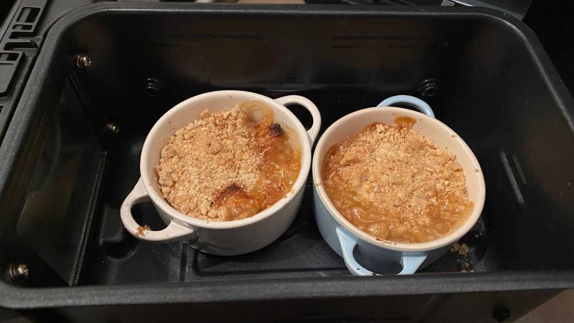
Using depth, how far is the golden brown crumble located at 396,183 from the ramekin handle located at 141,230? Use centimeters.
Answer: I'd say 16.1 centimeters.
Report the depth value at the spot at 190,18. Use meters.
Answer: Maybe 0.425 meters.
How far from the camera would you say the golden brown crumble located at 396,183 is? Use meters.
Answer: I'd say 0.417 meters.
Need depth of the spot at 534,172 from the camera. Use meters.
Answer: 0.408 meters, roughly.
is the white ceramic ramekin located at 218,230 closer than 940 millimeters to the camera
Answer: yes
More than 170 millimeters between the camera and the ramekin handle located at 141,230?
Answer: yes
